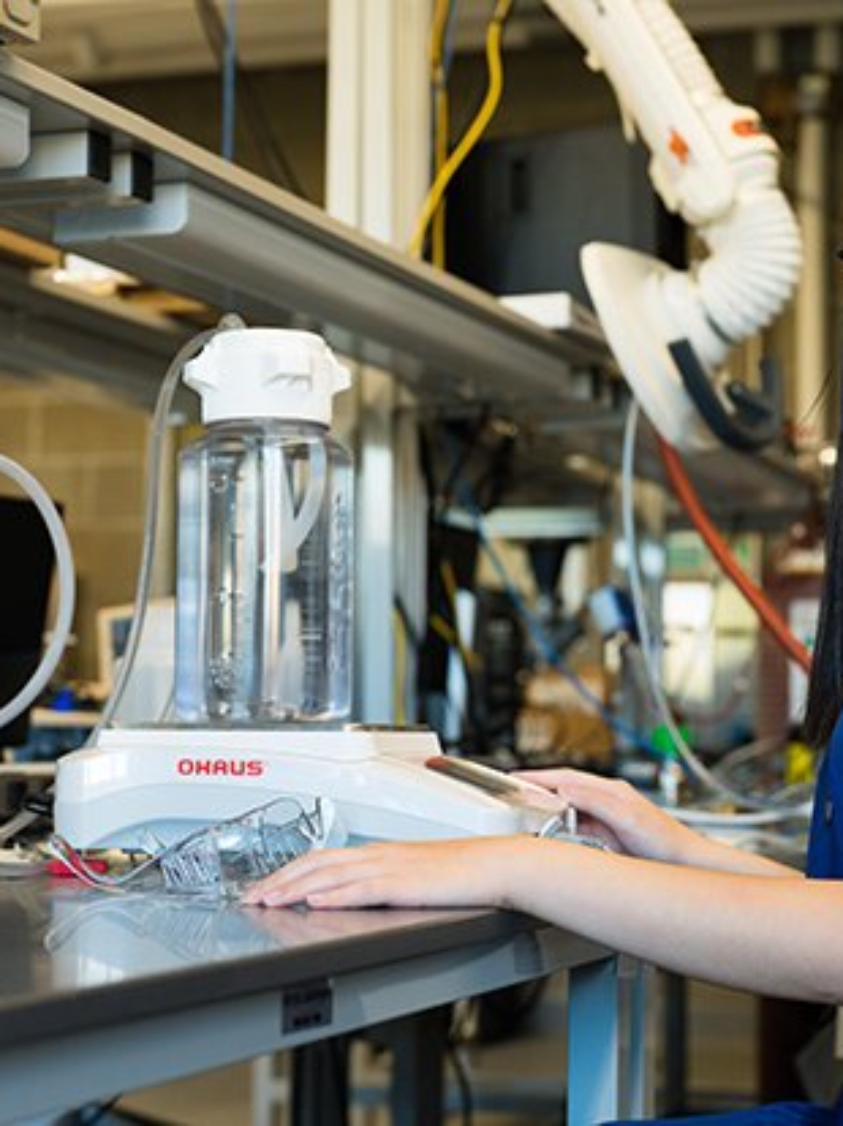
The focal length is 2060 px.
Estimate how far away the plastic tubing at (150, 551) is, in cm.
168.3
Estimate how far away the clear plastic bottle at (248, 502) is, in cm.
160.2
